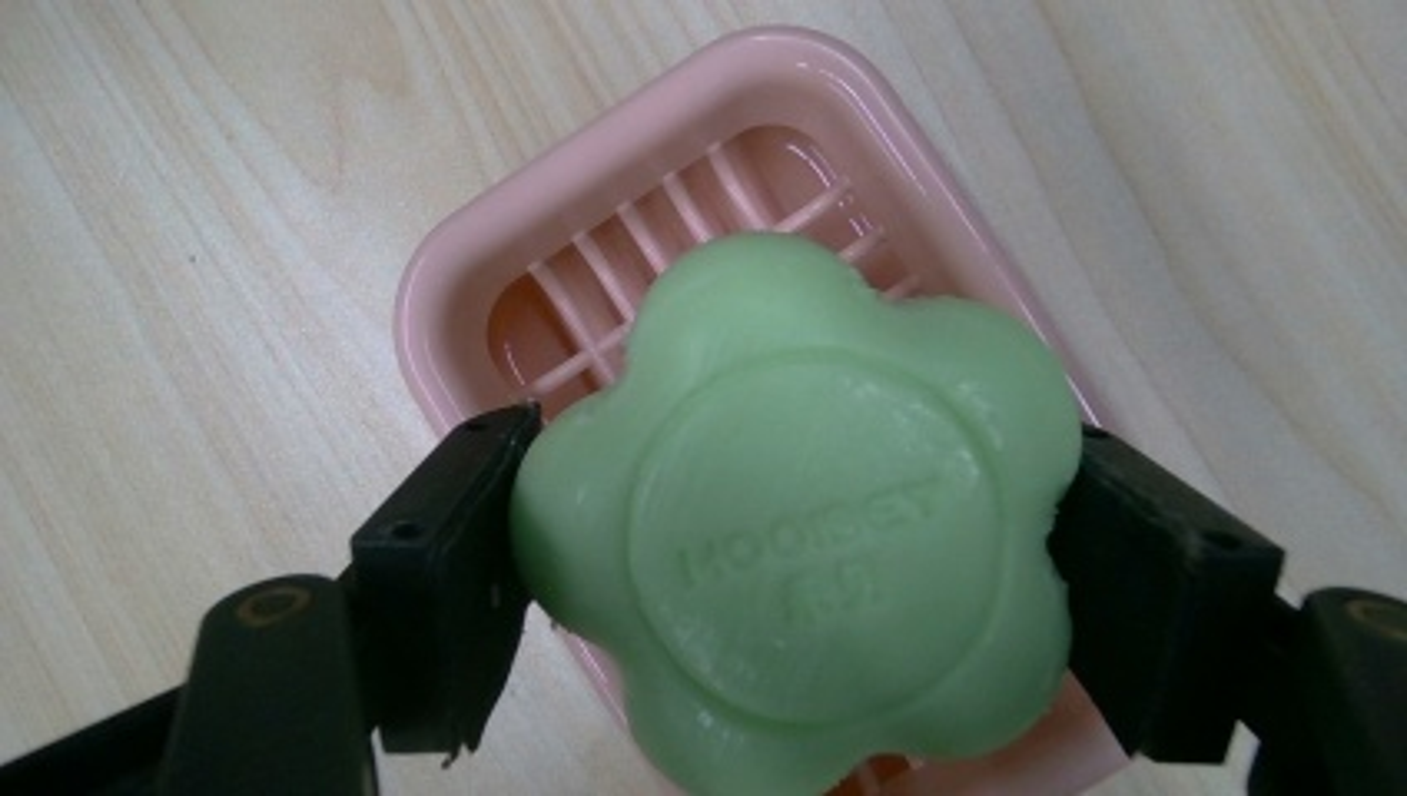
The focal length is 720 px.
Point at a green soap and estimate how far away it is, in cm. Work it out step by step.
Pixel: (784, 505)
Opposite edges: (516, 502), (1046, 530)
Size in pixels = sqrt((1046 - 516)^2 + (530 - 502)^2) = 531 px
True size: about 4.9 cm
Depth = focal length * true size / size in pixels = 720 * 4.9 / 531 = 6.6 cm
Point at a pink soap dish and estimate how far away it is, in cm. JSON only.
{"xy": [768, 140], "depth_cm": 11.4}
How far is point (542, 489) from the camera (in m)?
0.067
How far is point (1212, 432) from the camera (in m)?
0.131
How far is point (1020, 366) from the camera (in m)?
0.065
